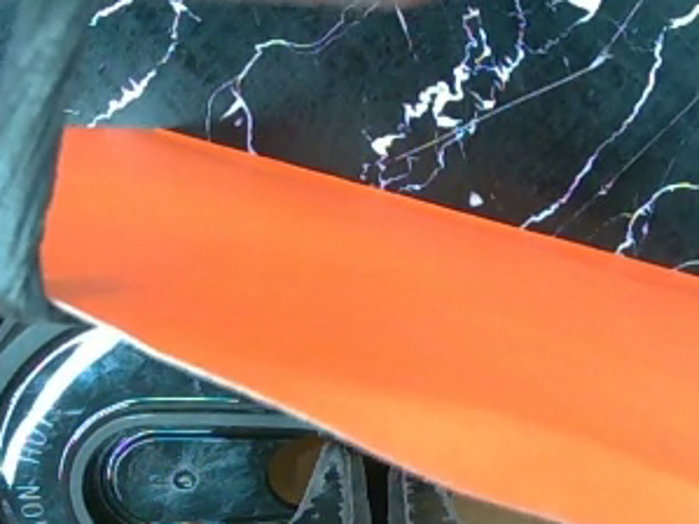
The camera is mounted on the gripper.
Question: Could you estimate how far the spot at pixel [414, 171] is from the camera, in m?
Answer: Looks like 0.319 m.

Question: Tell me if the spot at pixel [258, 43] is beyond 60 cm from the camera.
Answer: No.

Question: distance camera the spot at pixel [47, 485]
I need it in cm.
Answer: Its depth is about 14.4 cm.

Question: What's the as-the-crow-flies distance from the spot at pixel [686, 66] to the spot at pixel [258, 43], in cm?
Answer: About 14.3 cm, straight-line.

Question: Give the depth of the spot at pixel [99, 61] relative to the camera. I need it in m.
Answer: That's 0.325 m.

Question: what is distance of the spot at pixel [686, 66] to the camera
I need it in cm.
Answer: Estimated at 30.5 cm.

